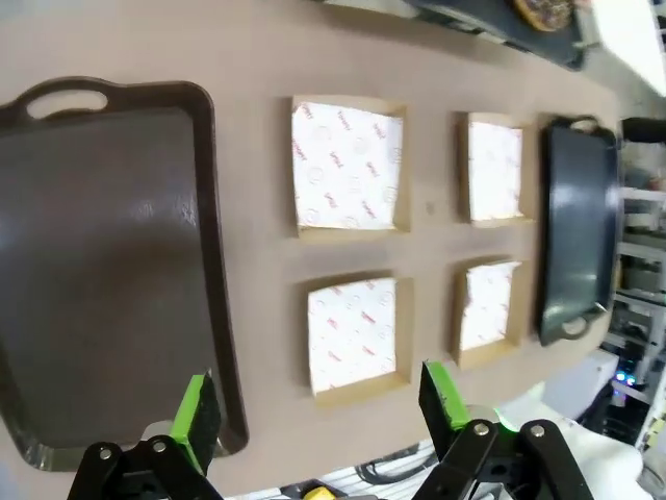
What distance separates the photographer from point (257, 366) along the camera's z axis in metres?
0.402

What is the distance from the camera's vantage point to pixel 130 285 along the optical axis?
331mm

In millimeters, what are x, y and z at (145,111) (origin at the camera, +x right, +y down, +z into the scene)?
(-169, -136, 307)

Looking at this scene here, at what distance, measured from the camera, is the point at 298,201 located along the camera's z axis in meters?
0.384

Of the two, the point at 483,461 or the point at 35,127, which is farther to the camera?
the point at 35,127

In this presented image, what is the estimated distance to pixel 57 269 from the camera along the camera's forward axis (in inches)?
11.75

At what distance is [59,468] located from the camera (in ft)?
1.023

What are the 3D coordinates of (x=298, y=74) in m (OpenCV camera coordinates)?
(-0.029, -0.192, 0.363)

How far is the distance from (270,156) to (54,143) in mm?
218

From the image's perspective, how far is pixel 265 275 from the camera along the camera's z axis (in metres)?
0.389

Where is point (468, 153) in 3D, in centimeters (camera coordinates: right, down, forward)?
(18.2, -13.3, 44.7)

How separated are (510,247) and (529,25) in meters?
0.324

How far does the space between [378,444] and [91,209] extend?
47.0 cm

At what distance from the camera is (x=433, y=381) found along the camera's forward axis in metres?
0.120

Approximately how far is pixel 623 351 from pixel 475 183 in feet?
7.004

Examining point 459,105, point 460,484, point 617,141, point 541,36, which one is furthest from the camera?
point 617,141

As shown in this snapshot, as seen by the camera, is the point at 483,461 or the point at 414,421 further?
the point at 414,421

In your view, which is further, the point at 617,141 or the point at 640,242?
the point at 640,242

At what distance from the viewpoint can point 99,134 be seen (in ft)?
0.969

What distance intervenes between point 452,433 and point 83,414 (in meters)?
0.400

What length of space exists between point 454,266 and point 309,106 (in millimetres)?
279

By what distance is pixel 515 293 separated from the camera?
535 millimetres

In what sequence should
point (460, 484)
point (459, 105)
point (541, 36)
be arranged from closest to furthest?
point (460, 484) < point (541, 36) < point (459, 105)
